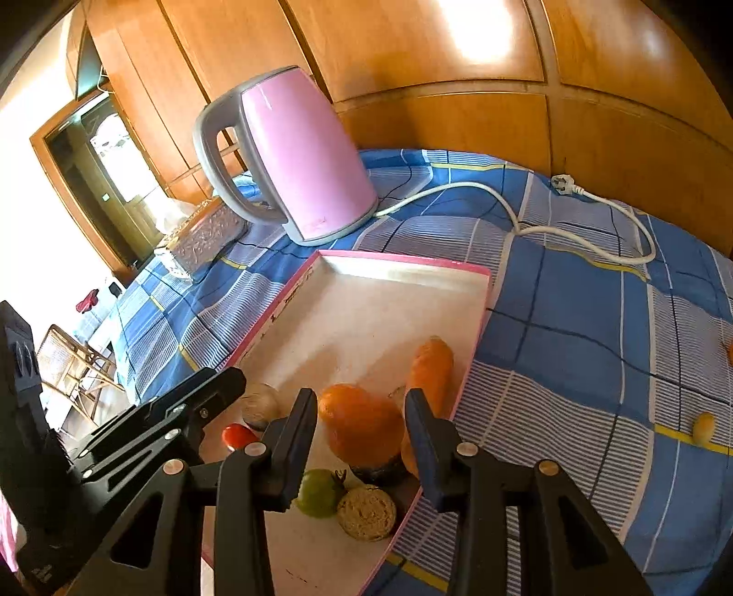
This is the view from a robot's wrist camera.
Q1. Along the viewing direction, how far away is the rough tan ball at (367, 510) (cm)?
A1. roughly 12.9 cm

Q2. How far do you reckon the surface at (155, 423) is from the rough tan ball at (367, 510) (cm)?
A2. roughly 13.4 cm

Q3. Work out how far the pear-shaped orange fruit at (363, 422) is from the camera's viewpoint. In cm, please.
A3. roughly 15.7 cm

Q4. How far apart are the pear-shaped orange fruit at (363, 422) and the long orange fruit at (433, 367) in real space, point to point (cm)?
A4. roughly 5.6 cm

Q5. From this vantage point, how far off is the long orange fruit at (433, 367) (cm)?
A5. roughly 17.3 cm

